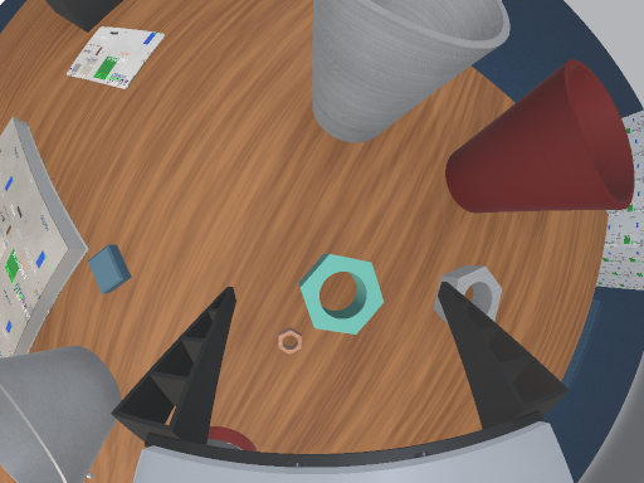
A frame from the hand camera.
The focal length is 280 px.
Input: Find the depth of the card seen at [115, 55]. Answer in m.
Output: 0.140 meters.
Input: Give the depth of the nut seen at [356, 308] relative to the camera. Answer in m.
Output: 0.146 meters.
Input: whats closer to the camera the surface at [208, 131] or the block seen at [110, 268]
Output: The block seen at [110, 268].
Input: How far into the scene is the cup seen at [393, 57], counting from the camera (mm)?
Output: 69 millimeters.
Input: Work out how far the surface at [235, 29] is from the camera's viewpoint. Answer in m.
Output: 0.154 meters.
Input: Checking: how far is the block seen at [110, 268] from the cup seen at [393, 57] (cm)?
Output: 17.1 centimeters.
